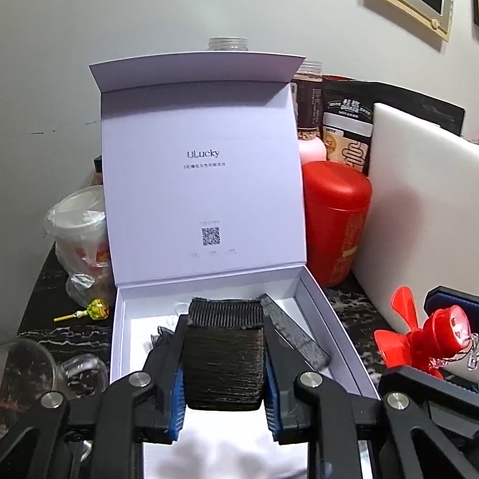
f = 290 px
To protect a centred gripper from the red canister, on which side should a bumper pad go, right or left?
right
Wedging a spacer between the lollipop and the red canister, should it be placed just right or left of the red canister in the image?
left
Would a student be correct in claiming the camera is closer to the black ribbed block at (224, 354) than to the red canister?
yes
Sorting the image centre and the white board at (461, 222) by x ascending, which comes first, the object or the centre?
the centre
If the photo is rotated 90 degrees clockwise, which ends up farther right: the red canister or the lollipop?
the red canister
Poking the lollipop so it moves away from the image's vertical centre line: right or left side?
right
